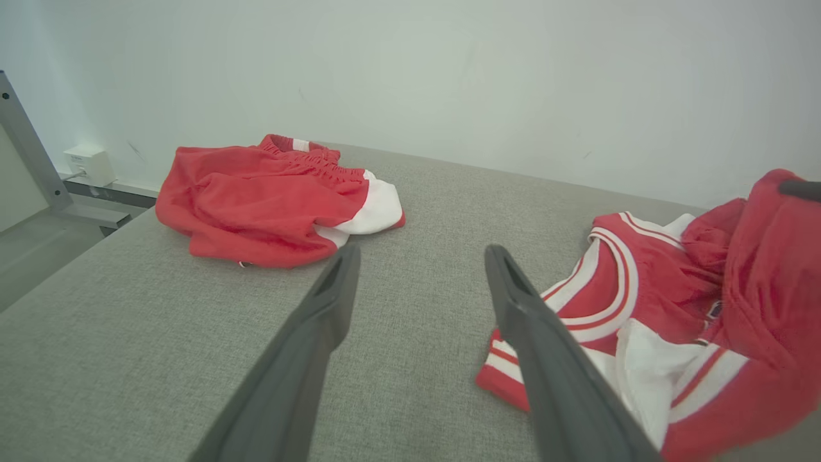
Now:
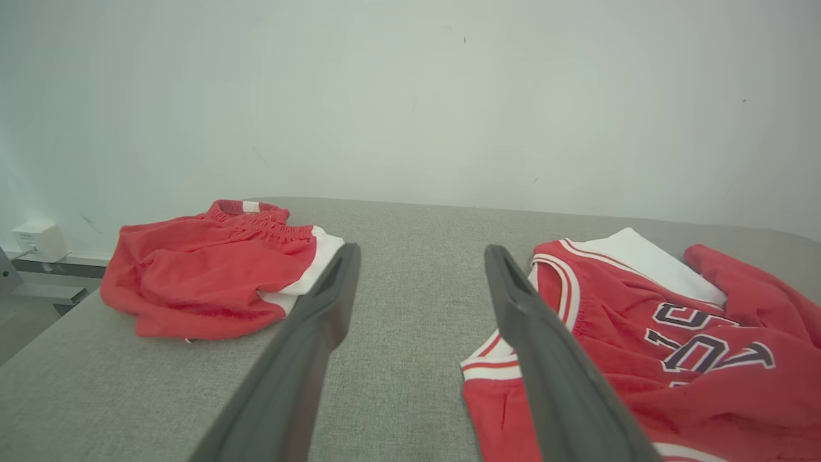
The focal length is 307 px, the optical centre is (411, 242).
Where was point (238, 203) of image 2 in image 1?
[289, 140]
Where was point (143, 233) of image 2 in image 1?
[199, 156]
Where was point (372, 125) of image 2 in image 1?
[425, 76]
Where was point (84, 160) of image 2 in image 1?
[132, 87]
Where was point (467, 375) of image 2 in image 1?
hidden
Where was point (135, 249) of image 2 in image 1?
[190, 170]
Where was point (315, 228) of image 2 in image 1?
[367, 172]
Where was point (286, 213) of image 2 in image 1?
[337, 154]
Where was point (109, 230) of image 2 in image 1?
[151, 161]
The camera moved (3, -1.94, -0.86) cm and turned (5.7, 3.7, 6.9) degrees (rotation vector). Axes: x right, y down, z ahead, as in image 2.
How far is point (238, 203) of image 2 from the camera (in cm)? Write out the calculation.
Same point in image 1: (289, 140)
Lens distortion: small
Corrected for the turn = (289, 140) rotated by (-5.7, -3.7, -6.9) degrees = (259, 187)
Parallax in x = 259 − 238 = 21 px
Pixels from centre = 259 − 411 = -152 px
Depth = (focal length × move right − pixels from centre × move ahead) / parallax = (307 × 3 − (-152) × (-0.86)) / 21 = (921 − 130.72) / 21 = 790.28 / 21 = 37.6 cm
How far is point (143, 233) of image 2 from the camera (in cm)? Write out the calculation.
Same point in image 1: (199, 156)
Lens distortion: too large to triangulate
Depth ≈ 27.0 cm
